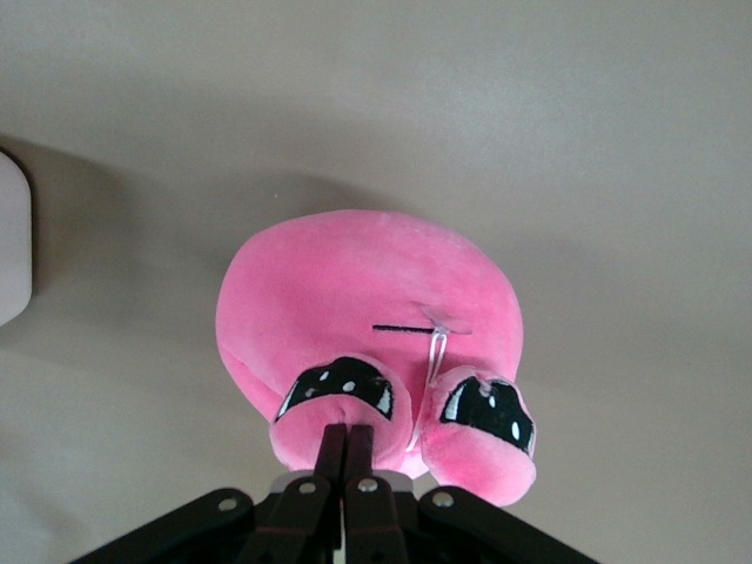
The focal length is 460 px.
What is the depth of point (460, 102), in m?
0.42
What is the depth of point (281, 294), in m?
0.22
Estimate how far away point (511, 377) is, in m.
0.21
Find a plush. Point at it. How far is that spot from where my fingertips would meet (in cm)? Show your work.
Where the fingertips would meet: at (348, 449), depth ≈ 16.4 cm
Plush: at (361, 317), depth ≈ 20.6 cm
Ahead = object depth - fingertip depth = 20.6 - 16.4 = 4.2 cm
Right of the fingertips ≈ 0.3 cm
Down from the fingertips ≈ -4.4 cm
Distance = √(ahead² + right² + down²) = √(4.2² + 0.3² + (-4.4)²) = 6.1 cm
